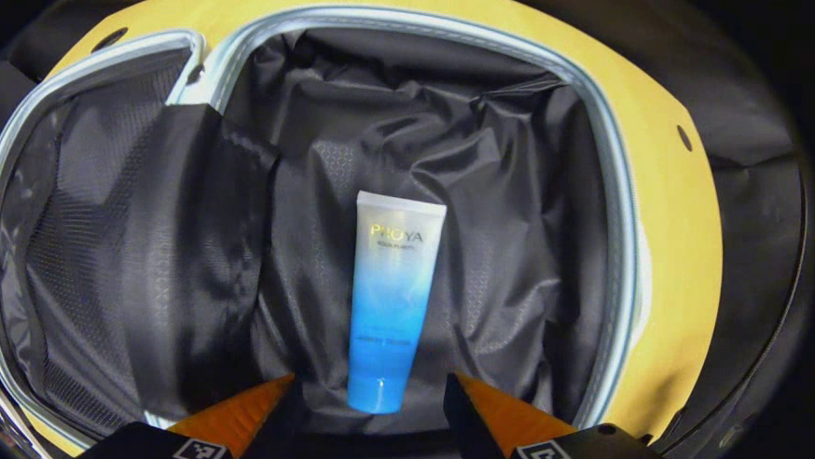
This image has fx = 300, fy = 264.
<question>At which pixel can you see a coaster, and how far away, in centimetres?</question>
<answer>I can't find the coaster in this picture.</answer>
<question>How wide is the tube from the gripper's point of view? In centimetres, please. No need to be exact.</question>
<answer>I'd say 4 cm.</answer>
